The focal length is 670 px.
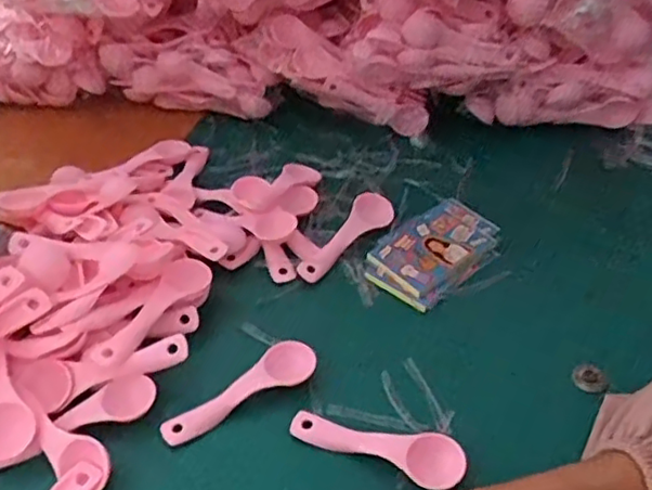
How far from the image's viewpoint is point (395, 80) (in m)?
0.639

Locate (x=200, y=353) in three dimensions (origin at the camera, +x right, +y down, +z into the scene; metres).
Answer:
(-0.091, 0.079, 0.487)

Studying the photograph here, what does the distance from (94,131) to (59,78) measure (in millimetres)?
65

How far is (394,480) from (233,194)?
292 mm

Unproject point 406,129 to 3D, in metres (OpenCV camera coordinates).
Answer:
(0.082, -0.118, 0.685)

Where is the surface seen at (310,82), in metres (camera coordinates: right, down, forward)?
(-0.016, -0.161, 0.669)

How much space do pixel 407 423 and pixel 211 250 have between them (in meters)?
0.205

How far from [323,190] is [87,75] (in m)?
0.301

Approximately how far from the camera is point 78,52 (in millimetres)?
708

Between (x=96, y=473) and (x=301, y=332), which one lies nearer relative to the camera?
(x=96, y=473)

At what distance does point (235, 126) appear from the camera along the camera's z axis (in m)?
0.730

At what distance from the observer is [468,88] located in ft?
2.085

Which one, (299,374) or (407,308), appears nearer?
(299,374)

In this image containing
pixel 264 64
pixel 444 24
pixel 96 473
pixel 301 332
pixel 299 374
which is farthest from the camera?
pixel 264 64

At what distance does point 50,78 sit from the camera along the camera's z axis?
28.47 inches

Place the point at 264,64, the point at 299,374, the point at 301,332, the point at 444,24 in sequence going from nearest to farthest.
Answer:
1. the point at 299,374
2. the point at 301,332
3. the point at 444,24
4. the point at 264,64

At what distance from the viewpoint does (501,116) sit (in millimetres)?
663

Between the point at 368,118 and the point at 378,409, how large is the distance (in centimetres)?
33.6

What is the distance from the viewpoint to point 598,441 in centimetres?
39.6

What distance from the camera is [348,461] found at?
425mm

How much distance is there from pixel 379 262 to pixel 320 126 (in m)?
0.208

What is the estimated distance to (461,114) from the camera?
0.670 m

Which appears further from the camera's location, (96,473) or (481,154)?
(481,154)
